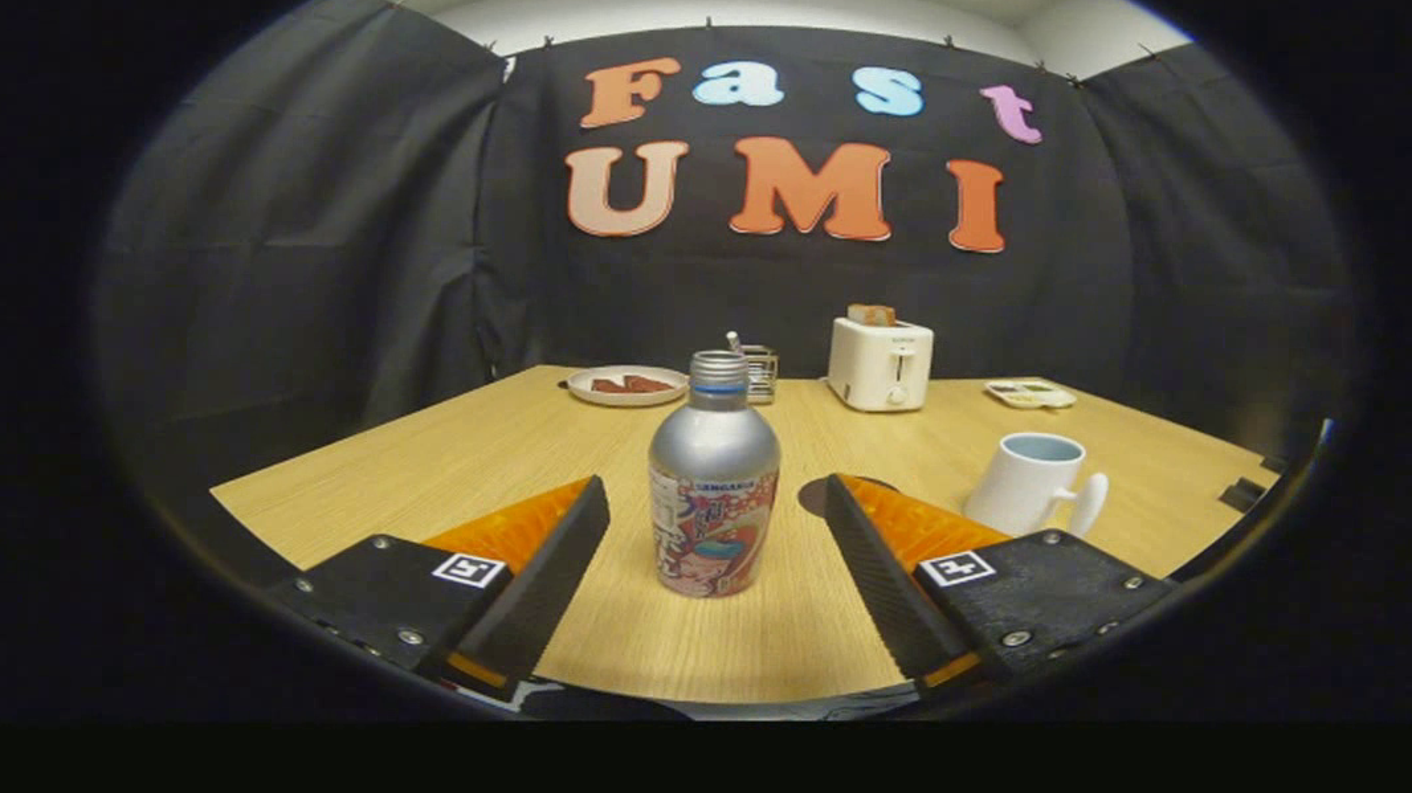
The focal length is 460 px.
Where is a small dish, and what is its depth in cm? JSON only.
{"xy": [1031, 393], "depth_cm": 56.2}
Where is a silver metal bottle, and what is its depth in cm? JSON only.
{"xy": [714, 478], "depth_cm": 16.4}
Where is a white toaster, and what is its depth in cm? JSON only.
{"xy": [880, 363], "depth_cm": 54.2}
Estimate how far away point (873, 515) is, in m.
0.11
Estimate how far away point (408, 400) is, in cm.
77.5
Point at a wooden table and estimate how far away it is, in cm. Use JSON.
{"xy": [484, 462], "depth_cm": 35.7}
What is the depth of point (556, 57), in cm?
92.2
